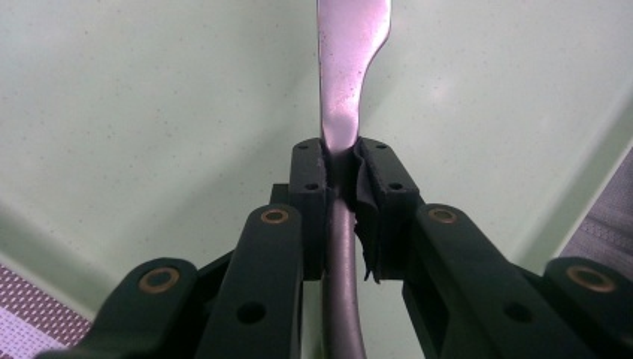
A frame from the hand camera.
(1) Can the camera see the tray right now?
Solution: yep
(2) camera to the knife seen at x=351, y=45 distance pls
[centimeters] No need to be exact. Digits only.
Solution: 9
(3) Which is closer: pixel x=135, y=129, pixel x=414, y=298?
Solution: pixel x=414, y=298
